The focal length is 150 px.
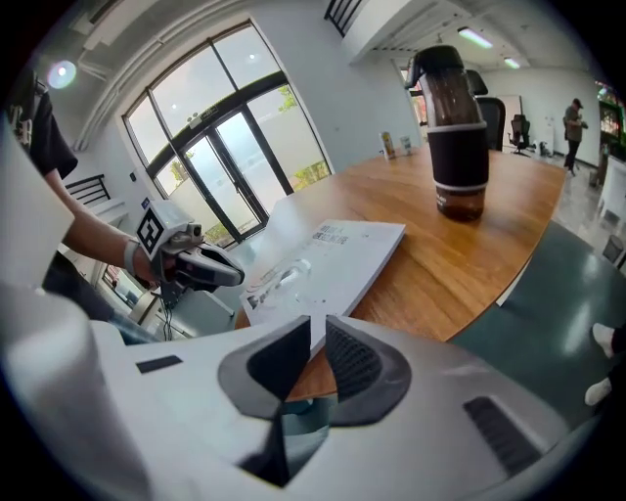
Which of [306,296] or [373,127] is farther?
[373,127]

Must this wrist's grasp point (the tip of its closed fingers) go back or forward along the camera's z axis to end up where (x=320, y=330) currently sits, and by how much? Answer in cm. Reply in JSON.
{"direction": "forward", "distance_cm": 4.3}

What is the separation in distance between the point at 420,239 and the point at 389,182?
12.14 inches

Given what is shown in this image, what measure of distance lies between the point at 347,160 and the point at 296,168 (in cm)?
105.8

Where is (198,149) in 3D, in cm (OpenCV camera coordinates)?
(-242.5, -196.6, 223.8)

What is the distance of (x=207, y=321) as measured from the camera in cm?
152.7

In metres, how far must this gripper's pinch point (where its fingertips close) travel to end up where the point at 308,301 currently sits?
0.09

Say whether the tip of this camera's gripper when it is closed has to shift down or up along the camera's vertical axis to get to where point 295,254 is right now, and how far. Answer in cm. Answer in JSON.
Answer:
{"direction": "up", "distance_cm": 3.2}

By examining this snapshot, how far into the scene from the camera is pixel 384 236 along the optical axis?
0.741 feet

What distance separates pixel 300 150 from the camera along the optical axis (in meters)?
2.73

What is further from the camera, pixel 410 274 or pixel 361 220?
pixel 361 220

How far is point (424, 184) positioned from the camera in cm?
32.4

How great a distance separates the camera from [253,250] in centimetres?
267.5

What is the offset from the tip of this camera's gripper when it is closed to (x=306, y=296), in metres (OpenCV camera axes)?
(-0.006, 0.018, 0.093)

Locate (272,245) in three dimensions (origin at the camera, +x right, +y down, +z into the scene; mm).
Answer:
(-125, 1, 413)

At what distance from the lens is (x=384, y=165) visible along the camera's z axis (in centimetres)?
61.3

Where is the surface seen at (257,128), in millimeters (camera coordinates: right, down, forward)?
(-1134, -2262, 2333)

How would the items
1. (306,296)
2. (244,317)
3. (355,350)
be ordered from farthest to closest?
(244,317) > (306,296) > (355,350)

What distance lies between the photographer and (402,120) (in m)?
2.35

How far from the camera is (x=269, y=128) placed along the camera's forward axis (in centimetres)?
239.9

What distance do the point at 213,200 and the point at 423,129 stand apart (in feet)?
17.50

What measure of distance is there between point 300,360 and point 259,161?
10.908 ft

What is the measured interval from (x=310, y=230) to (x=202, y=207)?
3617 mm

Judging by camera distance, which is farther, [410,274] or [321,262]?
[321,262]

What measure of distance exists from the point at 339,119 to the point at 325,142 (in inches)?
20.81

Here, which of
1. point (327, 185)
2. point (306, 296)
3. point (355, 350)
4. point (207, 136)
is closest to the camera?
point (355, 350)

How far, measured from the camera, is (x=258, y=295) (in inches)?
9.80
